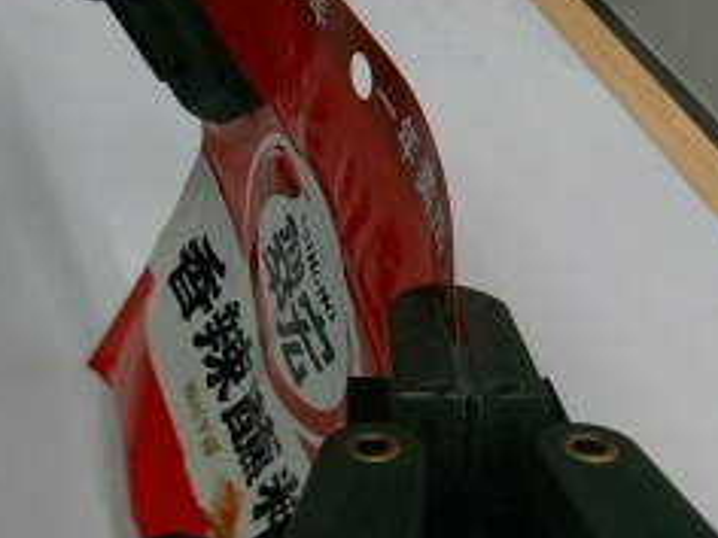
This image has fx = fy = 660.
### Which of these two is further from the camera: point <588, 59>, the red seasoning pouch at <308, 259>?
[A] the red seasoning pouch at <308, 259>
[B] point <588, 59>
[B]

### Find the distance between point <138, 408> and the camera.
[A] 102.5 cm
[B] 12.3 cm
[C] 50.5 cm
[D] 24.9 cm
[D]

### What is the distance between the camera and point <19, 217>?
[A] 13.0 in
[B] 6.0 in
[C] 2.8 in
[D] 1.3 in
[A]

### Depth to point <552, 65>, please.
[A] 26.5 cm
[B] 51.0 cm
[B]

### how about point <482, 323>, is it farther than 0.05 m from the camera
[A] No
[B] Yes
[B]

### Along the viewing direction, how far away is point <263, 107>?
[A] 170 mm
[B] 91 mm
[A]

